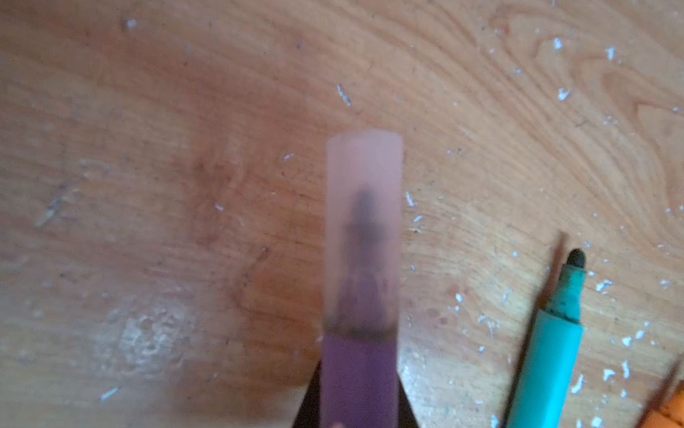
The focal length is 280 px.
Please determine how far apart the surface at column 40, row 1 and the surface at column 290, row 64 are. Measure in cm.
about 6.3 cm

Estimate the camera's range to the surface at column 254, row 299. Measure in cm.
about 9.2 cm

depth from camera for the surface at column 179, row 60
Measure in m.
about 0.081 m

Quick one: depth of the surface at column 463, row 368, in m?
about 0.112 m

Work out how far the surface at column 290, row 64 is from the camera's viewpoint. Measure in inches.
about 3.4 in

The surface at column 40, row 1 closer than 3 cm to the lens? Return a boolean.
false

